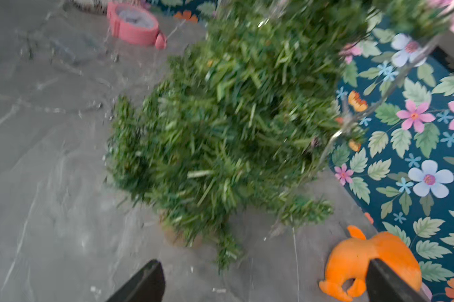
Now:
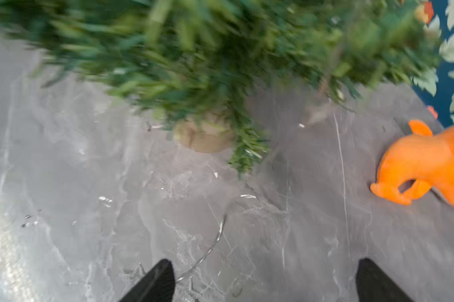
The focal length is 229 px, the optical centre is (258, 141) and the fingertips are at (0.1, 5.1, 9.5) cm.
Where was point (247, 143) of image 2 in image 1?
[228, 247]
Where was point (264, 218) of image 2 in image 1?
out of view
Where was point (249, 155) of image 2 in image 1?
[228, 256]
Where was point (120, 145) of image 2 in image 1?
[115, 240]
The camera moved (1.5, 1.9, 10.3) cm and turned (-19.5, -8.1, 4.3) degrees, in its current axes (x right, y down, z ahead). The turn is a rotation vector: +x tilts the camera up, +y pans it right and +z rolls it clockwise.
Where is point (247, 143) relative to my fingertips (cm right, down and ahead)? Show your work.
Same point in image 1: (228, 247)
Lens distortion: small, but non-square pixels can throw off triangulation
Depth ~ 16.6 cm
Right of the camera = (x - centre x) * depth / focal length = (247 - 258) * 16.6 / 229 = -0.8 cm
Down from the camera = (y - centre y) * depth / focal length = (143 - 141) * 16.6 / 229 = 0.1 cm
From the fingertips = (right, down, depth) - fingertips = (-0.8, 0.1, 16.6) - (0.1, 5.1, 9.5) = (-0.9, -5.0, 7.1) cm
Between the fingers? no
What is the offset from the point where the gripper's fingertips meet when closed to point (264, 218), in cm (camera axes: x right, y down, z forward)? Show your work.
Same point in image 1: out of view, so can't triangulate
Depth ~ 28.0 cm
Right of the camera ~ 0.7 cm
Down from the camera ~ 8.8 cm
From the fingertips = (right, down, depth) - fingertips = (0.7, 8.8, 28.0) - (0.1, 5.1, 9.5) = (0.6, 3.7, 18.5) cm
Between the fingers? no
